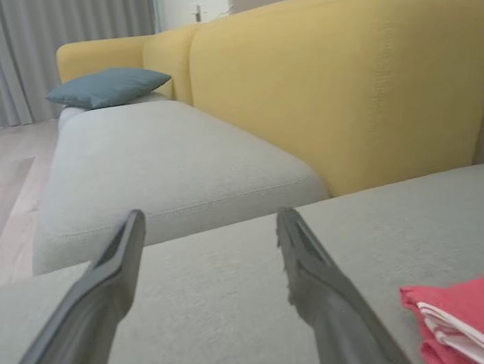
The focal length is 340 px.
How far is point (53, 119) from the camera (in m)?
3.360
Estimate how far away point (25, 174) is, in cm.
185.2
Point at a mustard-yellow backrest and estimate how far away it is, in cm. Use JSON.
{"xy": [343, 71], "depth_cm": 61.9}
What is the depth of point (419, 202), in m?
0.423
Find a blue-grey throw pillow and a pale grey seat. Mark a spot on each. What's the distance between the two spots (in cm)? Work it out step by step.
Blue-grey throw pillow: pixel (107, 85), depth ≈ 156.7 cm
Pale grey seat: pixel (166, 161), depth ≈ 69.6 cm
Difference in the image plane ≈ 58.1 cm
Depth difference = 156.7 - 69.6 = 87.1 cm
Total distance = √(difference in the image plane² + depth difference²) = √(58.1² + 87.1²) = 104.7 cm
